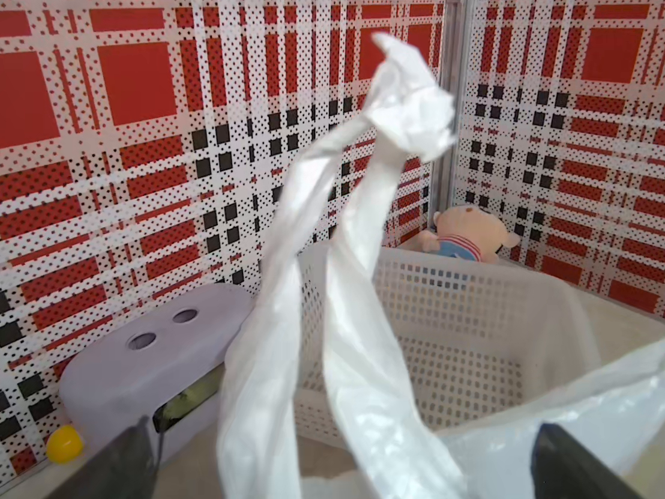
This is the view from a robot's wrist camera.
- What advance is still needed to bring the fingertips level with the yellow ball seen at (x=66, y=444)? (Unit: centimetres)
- about 18 cm
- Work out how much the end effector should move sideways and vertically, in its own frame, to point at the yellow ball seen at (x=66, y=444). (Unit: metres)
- left by 0.25 m and down by 0.26 m
